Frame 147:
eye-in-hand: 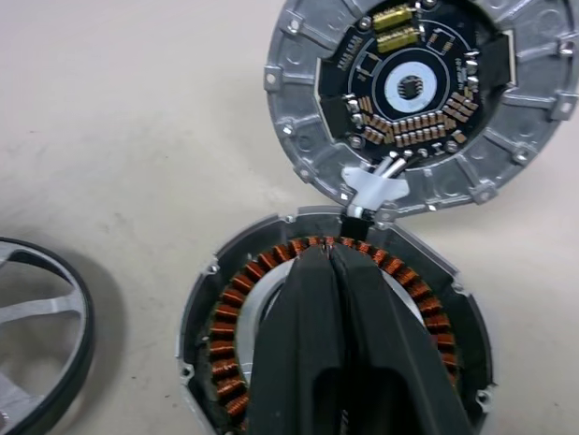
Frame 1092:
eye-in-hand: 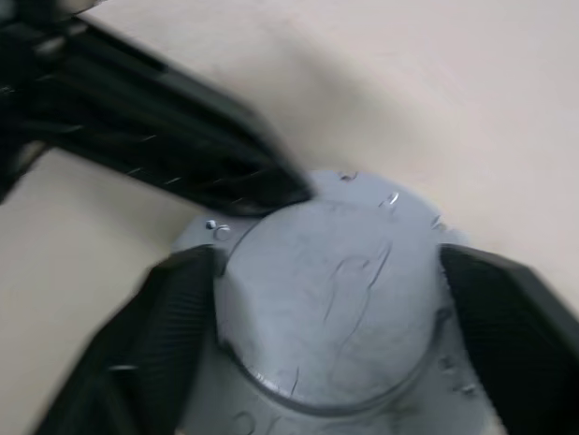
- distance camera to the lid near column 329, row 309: 90 mm.
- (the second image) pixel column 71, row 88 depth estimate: 81 mm.
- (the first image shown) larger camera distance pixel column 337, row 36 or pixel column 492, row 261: Pixel column 492, row 261.
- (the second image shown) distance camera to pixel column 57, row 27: 77 mm.
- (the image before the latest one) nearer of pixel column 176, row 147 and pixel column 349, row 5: Pixel column 349, row 5.
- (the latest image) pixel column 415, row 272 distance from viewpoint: 96 mm.
